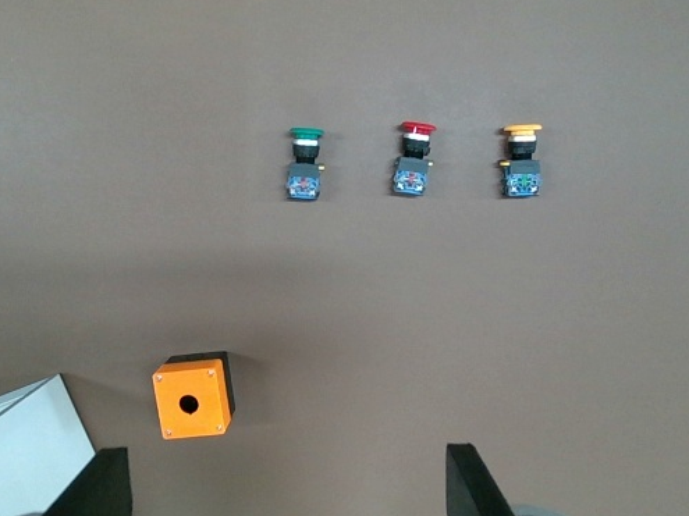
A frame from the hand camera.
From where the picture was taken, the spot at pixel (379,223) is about 0.627 m away.
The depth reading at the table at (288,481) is 0.674 m.
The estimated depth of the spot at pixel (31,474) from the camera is 0.537 m.
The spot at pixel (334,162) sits 0.617 m from the camera.
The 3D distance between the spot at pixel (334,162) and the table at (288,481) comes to 0.401 m.
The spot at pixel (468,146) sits 0.616 m from the camera.
